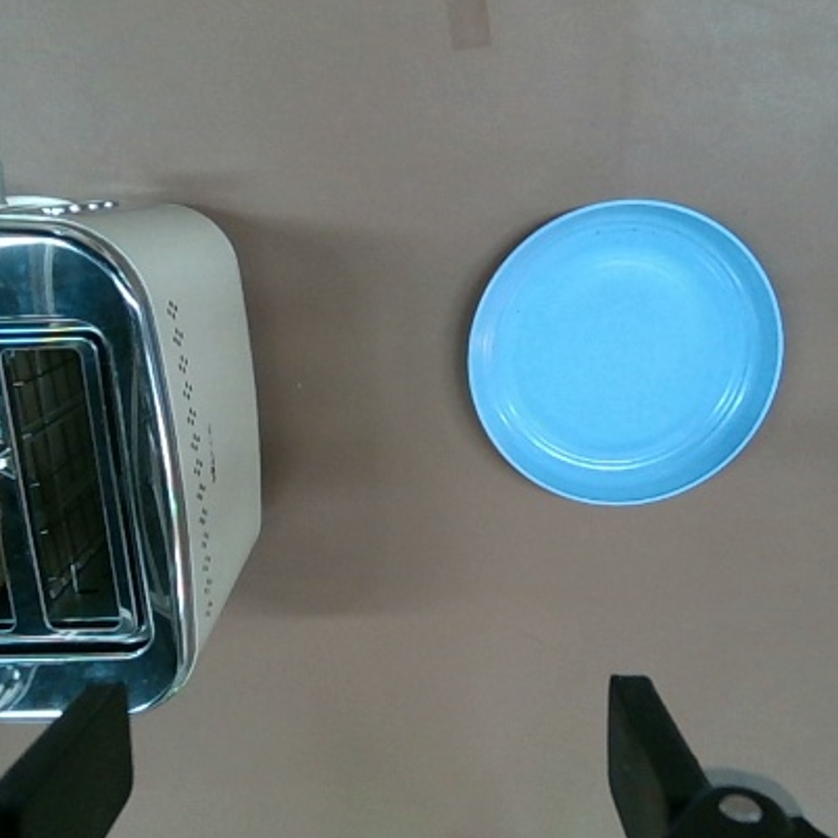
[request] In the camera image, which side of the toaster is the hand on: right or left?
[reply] right
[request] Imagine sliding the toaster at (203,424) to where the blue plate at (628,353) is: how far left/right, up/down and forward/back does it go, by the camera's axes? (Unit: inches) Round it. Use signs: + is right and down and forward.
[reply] (+10, -2, +4)
